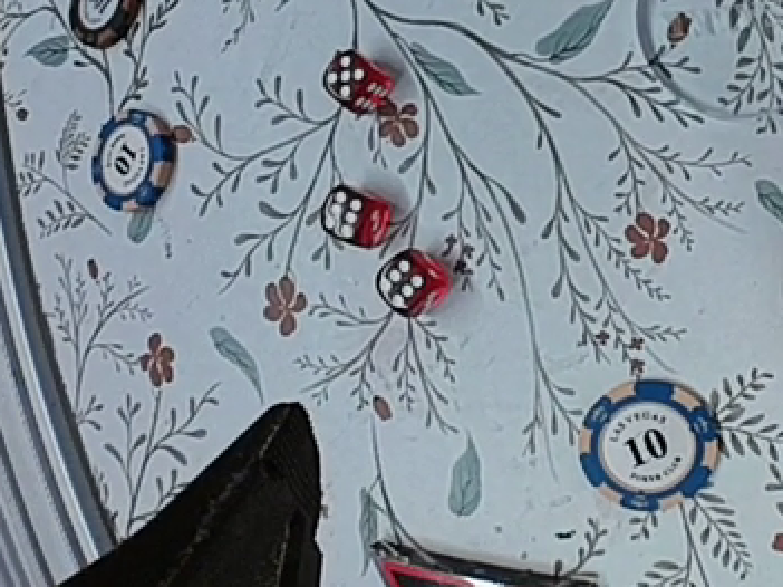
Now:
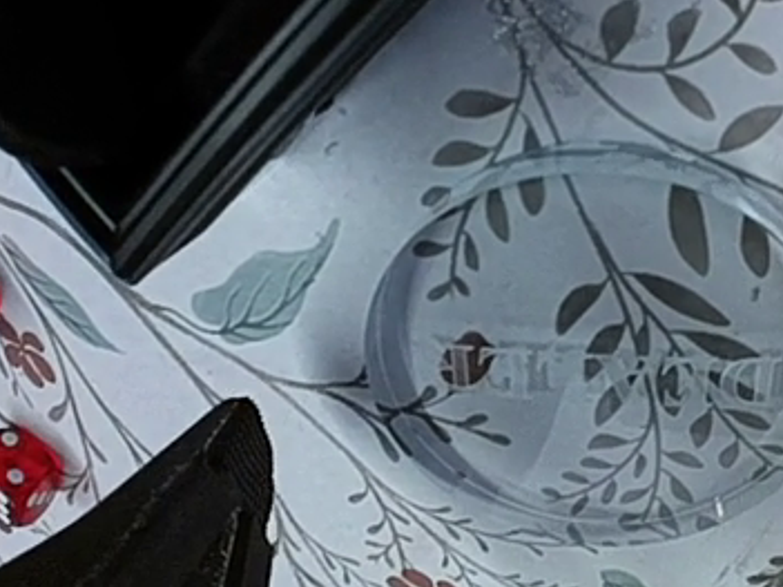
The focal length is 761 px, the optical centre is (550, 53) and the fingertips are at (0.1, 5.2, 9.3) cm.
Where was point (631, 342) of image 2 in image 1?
[747, 5]
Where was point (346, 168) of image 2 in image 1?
out of view
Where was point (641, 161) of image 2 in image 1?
out of view
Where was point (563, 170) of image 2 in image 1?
out of view
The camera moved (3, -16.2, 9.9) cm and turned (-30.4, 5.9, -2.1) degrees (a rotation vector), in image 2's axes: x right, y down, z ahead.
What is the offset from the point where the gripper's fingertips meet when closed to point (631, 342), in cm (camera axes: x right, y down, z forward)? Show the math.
In image 1: (747, 5)
Lens distortion: large, but it has little effect on this depth
With the camera's turn undone = (747, 5) rotated by (30.4, -5.9, 2.1) degrees = (704, -445)
Disparity in y = -445 - 342 = -787 px
Pixels from centre = -445 - 53 = -498 px
Depth = (focal length * move down - pixels from centre * move ahead) / disparity = (761 * (-16.2) - (-498) * 9.9) / (-787) = (-12328.2 - (-4930.2)) / (-787) = -7398 / (-787) = 9.4 cm
Right of the camera ~ 1.1 cm
Down from the camera ~ 3.7 cm
From the fingertips = (right, down, depth) - fingertips = (1.1, 3.7, 9.4) - (0.1, 5.2, 9.3) = (1.0, -1.5, 0.1) cm
Would closing now pinch that exact spot? maybe
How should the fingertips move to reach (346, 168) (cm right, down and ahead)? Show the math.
In image 1: out of view, so can't triangulate
Depth by eye ~ 9.5 cm
Right of the camera = (x - centre x) * depth / focal length = (346 - 550) * 9.5 / 761 = -2.5 cm
Down from the camera = (y - centre y) * depth / focal length = (168 - 53) * 9.5 / 761 = 1.4 cm
From the fingertips = (right, down, depth) - fingertips = (-2.5, 1.4, 9.5) - (0.1, 5.2, 9.3) = (-2.6, -3.8, 0.2) cm
Would closing now pinch that exact spot? no
